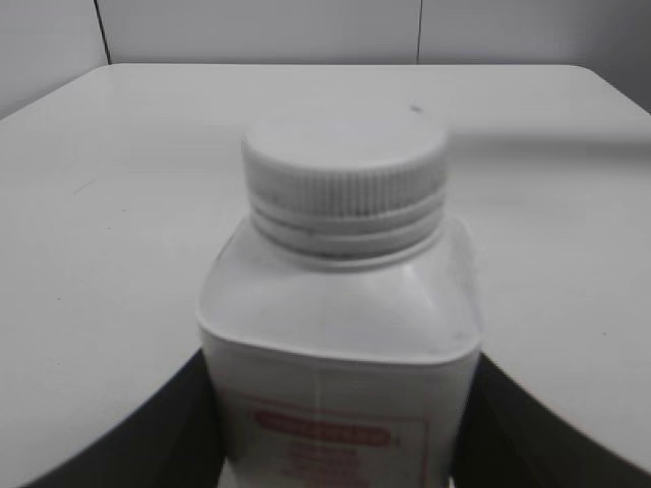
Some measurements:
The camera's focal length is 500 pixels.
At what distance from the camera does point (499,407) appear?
~0.086m
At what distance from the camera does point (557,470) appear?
~0.068m
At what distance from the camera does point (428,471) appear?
~0.094m
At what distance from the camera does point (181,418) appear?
~0.084m
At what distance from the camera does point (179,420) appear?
~0.083m
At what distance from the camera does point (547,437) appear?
~0.077m
